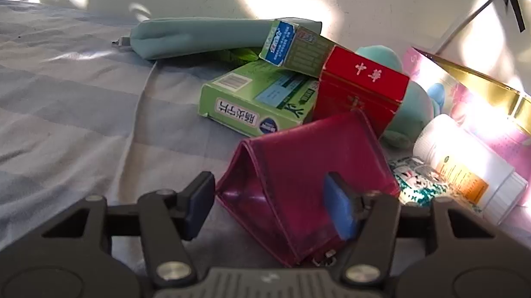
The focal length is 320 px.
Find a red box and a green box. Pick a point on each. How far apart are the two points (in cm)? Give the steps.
Red box: pixel (353, 83), depth ≈ 19.9 cm
Green box: pixel (259, 98), depth ≈ 24.1 cm
Gap across the image ≈ 6.1 cm
Depth gap = 24.1 − 19.9 = 4.2 cm
Total distance = √(gap across the image² + depth gap²) = √(6.1² + 4.2²) = 7.4 cm
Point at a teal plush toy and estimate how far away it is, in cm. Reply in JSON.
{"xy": [415, 114], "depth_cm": 27.7}
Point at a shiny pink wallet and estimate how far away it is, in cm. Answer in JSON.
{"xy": [271, 183], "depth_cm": 14.5}
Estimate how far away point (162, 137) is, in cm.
21.3
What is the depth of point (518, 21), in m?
0.499
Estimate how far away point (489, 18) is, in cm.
49.5
